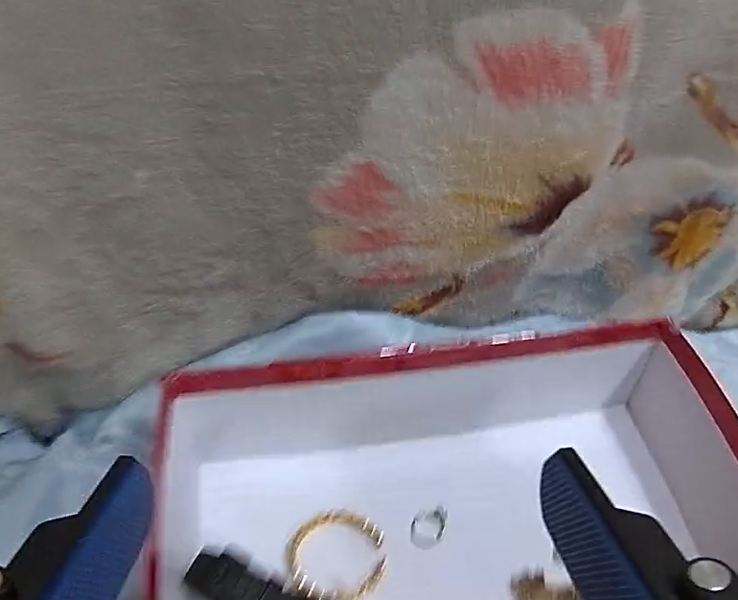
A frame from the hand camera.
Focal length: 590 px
In the actual world, the spot at column 237, row 379 is how far from the spot at column 25, row 233?
[a] 0.146 m [b] 0.224 m
[a] 0.146 m
In the actual world, the spot at column 27, row 503 is how far from the spot at column 708, row 301?
[a] 1.648 m [b] 2.870 m [c] 0.947 m [d] 0.544 m
[d] 0.544 m
In the actual world, the spot at column 196, row 427 is how far from the spot at column 83, row 129?
[a] 0.187 m [b] 0.094 m
[a] 0.187 m
Compute the depth of the spot at column 708, row 301 in camera coordinates.
[a] 0.450 m [b] 0.927 m
[a] 0.450 m
Determine whether the spot at column 25, row 233 is positioned at a distance of less than 0.18 m from the camera.
[a] Yes [b] No
[b] No
Depth reading at the spot at column 600, row 104?
[a] 0.141 m [b] 0.290 m [c] 0.068 m
[b] 0.290 m
Tell me the distance between the camera and the spot at column 27, row 503.
[a] 0.627 m [b] 0.445 m [c] 0.315 m [d] 0.223 m
[c] 0.315 m
distance camera the spot at column 196, row 427
[a] 0.168 m [b] 0.082 m [c] 0.343 m [d] 0.702 m
[c] 0.343 m
